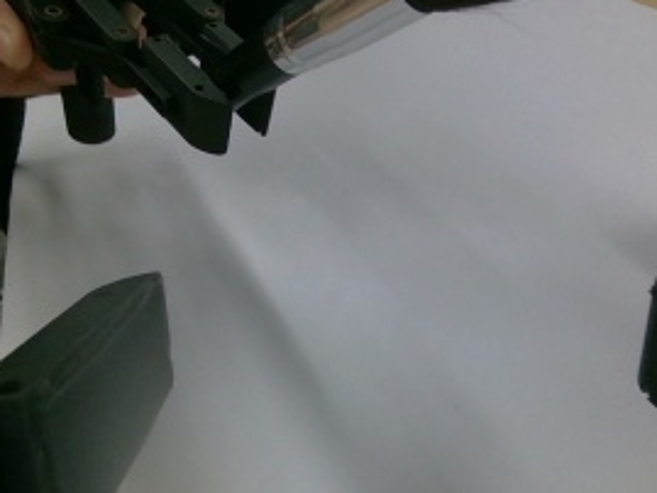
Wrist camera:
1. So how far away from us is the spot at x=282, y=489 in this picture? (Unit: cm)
Estimated at 18.1 cm.
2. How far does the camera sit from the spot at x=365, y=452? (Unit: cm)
Roughly 18.6 cm.
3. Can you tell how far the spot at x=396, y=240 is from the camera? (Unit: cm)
It's roughly 26.5 cm from the lens.
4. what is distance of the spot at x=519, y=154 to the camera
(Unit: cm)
The spot at x=519, y=154 sits about 30.2 cm away.
